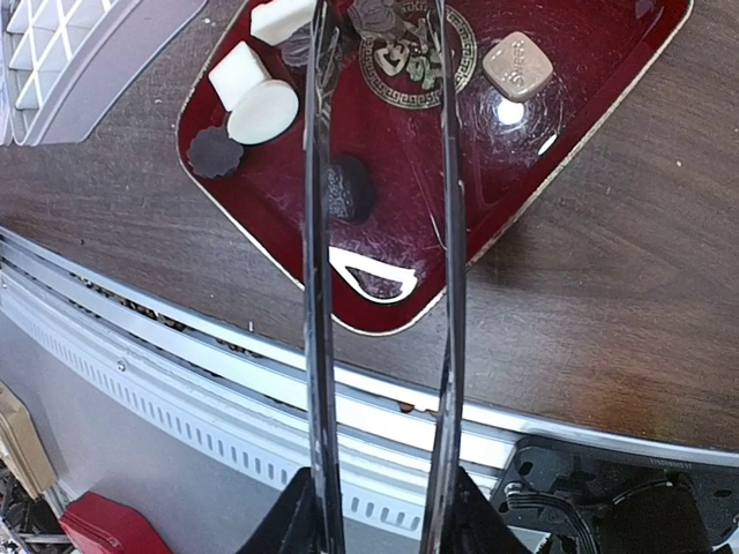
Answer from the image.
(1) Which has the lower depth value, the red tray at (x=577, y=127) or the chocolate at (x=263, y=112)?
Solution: The nearer one is the red tray.
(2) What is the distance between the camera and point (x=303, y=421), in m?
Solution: Maybe 0.237 m.
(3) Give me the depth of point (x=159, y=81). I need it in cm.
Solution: 20.6 cm or so.
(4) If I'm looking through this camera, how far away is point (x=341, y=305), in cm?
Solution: It's about 19.1 cm away.
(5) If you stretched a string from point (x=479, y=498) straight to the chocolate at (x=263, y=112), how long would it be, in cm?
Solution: 17.7 cm
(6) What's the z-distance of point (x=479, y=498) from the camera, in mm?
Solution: Close to 73 mm.
